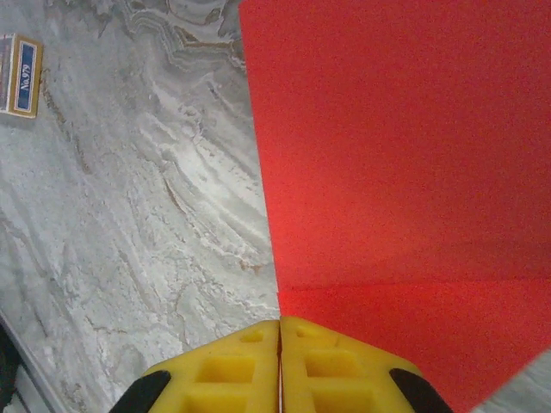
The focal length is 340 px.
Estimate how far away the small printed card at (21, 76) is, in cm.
25.4
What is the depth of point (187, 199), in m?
0.170
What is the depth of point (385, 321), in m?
0.111
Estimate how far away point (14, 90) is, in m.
0.256
